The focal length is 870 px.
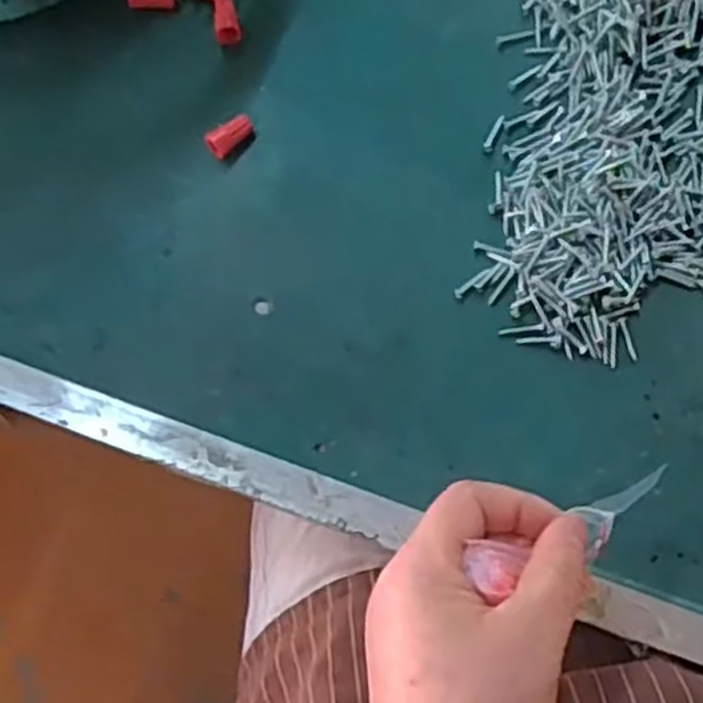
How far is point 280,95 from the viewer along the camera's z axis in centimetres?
43.6

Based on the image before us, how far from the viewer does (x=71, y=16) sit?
45.0cm

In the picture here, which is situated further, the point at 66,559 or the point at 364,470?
the point at 66,559

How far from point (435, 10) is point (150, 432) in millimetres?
249

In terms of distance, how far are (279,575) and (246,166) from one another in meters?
0.203

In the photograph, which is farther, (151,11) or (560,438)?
(151,11)

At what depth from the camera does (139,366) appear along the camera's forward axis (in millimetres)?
408

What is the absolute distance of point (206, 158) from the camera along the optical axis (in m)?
0.429

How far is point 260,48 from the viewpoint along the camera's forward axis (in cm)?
44.4

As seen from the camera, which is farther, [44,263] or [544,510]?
[44,263]

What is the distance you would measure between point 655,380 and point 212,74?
0.260 m

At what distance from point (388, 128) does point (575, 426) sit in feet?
0.552

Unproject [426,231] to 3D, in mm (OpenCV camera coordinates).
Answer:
(35, -56, 412)

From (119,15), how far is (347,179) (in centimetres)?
14.2

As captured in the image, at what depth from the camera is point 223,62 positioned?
17.43 inches

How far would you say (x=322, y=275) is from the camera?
1.358 ft

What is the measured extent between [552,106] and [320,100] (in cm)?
11.2

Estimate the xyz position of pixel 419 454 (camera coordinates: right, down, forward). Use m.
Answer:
(0.031, 0.047, 0.394)

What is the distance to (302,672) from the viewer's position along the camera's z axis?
397 millimetres

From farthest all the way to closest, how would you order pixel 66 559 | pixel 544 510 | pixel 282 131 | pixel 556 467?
pixel 66 559 > pixel 282 131 > pixel 556 467 > pixel 544 510

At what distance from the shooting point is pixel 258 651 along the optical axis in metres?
0.430

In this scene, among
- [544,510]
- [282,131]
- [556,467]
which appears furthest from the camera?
[282,131]

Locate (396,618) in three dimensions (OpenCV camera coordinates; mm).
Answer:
(15, 91, 294)
